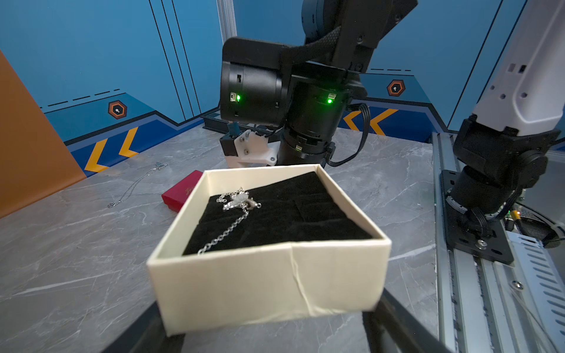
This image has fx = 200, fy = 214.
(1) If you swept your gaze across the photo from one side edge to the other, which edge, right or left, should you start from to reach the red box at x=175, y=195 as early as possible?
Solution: Left
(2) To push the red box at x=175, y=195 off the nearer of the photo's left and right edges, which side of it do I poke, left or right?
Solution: Right
